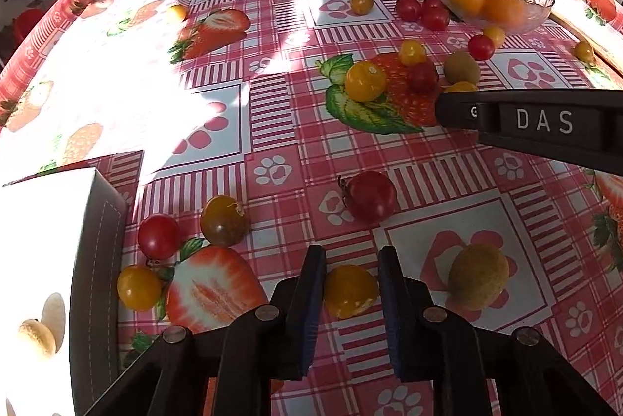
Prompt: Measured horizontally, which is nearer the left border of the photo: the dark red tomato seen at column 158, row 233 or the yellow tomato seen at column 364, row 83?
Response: the dark red tomato

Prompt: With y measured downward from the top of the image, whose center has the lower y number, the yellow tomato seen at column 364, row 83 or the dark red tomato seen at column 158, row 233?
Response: the yellow tomato

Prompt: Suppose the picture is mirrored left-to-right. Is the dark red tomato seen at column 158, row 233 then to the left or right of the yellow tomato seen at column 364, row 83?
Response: right

